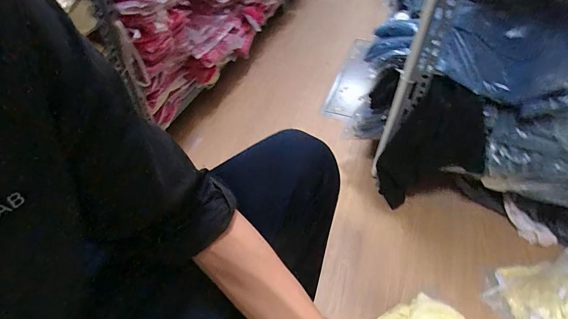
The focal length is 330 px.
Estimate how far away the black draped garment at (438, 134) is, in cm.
81.0
